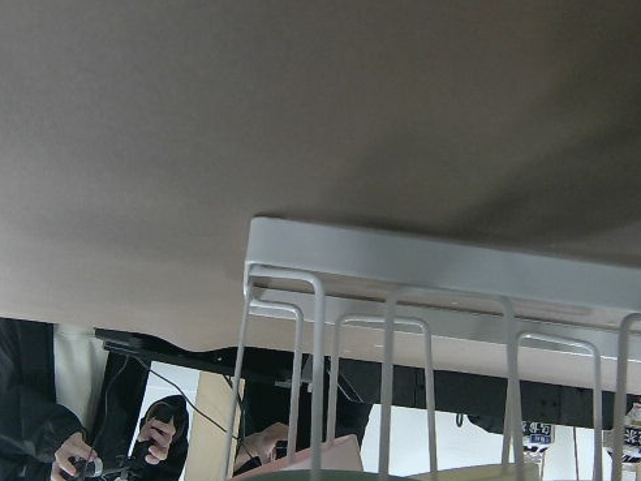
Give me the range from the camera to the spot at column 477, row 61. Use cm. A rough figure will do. About 9 centimeters.
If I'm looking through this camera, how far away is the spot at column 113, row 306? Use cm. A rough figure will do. About 45 centimeters.
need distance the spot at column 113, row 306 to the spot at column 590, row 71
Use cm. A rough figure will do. About 41 centimeters.
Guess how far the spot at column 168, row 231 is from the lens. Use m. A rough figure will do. About 0.21 meters.
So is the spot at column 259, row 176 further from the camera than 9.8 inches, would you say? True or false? False.
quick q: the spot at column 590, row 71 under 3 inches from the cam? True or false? False.
